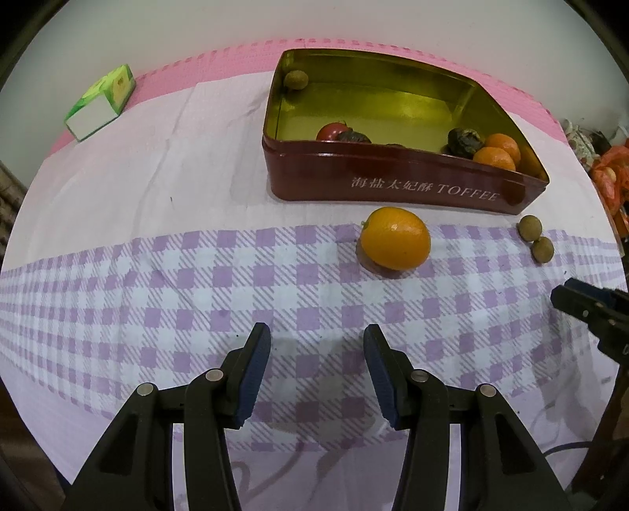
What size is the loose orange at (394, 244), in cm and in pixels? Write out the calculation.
Real span ≈ 3.5 cm
Endpoints: (387, 269), (405, 209)
Apparent span = sqrt((405 - 387)^2 + (269 - 209)^2) = 63 px
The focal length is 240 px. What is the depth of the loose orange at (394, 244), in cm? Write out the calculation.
Depth = focal length * real span / apparent span = 240 * 3.5 / 63 = 13.3 cm
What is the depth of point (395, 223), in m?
0.122
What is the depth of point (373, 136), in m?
0.189
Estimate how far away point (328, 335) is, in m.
0.131
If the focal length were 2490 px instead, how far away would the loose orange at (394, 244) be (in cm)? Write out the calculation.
Depth = focal length * real span / apparent span = 2490 * 3.5 / 63 = 138.3 cm
